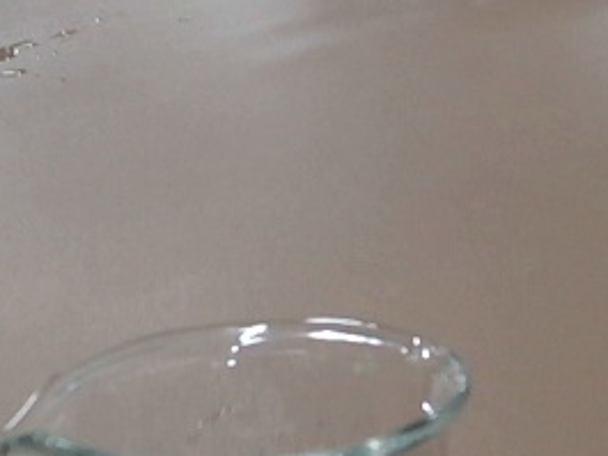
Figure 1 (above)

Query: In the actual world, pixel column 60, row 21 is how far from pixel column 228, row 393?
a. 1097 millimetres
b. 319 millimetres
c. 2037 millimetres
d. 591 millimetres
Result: d
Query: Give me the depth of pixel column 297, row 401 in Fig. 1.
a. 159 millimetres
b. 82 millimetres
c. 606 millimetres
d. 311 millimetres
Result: a
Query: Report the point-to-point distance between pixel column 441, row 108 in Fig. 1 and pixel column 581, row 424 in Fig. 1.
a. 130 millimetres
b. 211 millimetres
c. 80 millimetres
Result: b
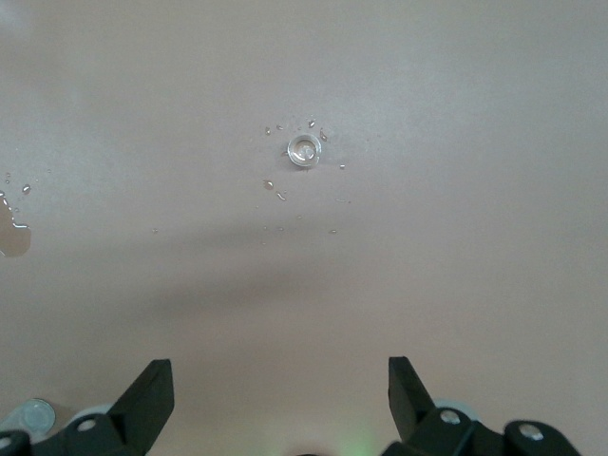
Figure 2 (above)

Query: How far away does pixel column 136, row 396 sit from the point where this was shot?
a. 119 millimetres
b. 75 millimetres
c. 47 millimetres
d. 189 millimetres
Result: a
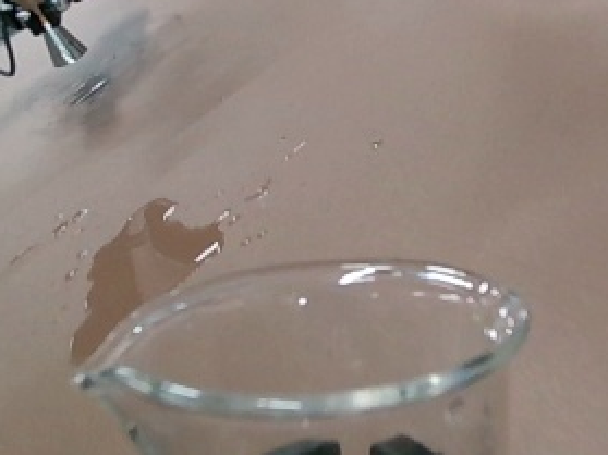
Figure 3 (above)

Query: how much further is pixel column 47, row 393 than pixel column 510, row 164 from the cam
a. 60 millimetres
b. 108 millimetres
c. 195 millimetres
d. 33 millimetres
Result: b
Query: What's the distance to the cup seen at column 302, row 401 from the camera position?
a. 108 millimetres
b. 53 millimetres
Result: a
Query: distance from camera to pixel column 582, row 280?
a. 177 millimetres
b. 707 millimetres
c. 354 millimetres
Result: c
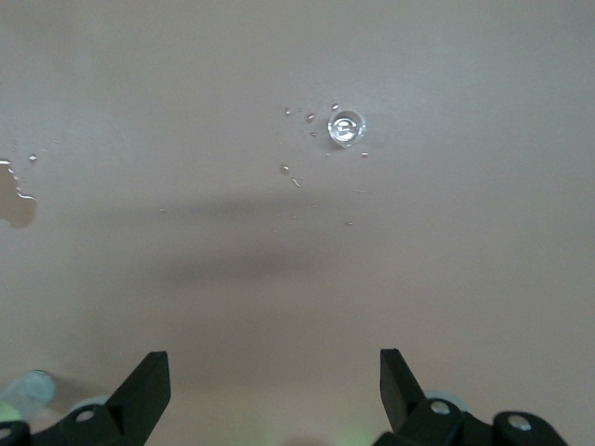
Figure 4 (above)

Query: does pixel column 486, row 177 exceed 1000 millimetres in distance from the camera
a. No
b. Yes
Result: a
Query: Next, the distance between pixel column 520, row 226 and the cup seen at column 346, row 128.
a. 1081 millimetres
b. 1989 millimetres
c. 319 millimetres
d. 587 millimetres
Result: c
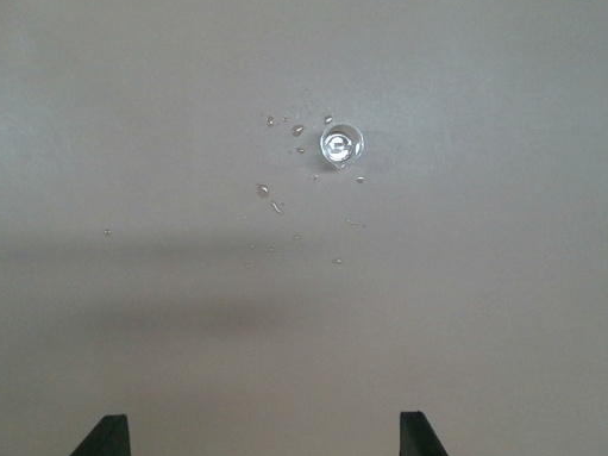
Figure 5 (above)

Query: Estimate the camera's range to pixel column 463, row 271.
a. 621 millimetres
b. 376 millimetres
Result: a
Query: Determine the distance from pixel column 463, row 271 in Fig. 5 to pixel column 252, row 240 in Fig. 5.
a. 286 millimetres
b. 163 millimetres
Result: a
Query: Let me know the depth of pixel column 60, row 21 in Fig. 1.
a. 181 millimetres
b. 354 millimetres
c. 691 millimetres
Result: c
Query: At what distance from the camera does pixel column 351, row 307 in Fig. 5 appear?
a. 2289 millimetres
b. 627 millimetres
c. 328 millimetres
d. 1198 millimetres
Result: b
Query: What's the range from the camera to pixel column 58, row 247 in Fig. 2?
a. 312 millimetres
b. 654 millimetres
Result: b
